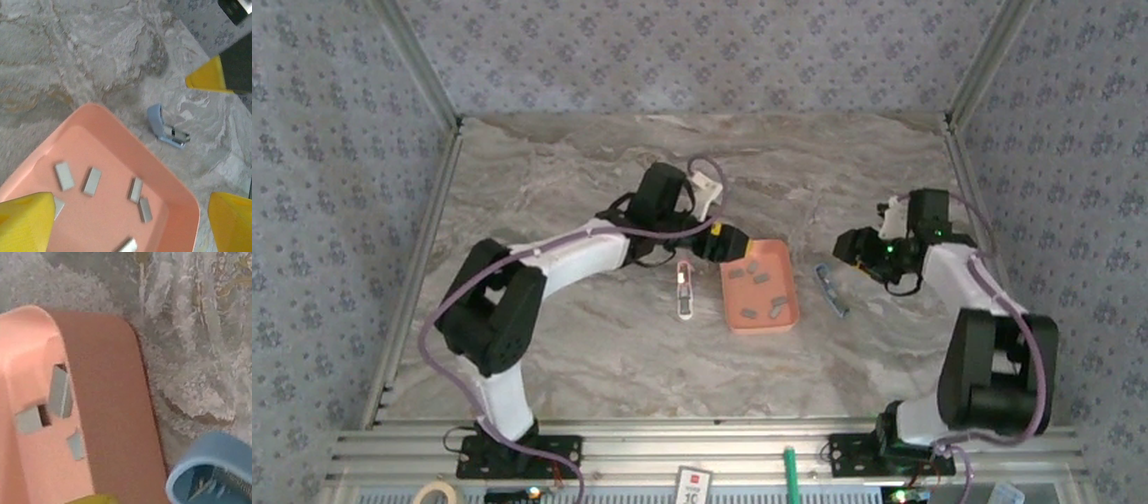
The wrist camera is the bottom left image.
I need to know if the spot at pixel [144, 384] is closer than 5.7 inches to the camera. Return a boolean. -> false
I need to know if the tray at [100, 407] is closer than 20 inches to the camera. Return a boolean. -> true
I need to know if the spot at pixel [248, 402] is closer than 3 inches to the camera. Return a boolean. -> false
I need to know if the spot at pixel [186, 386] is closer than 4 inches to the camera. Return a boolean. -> false
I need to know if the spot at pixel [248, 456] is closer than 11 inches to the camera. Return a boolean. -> true
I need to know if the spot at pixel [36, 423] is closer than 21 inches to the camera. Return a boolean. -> true
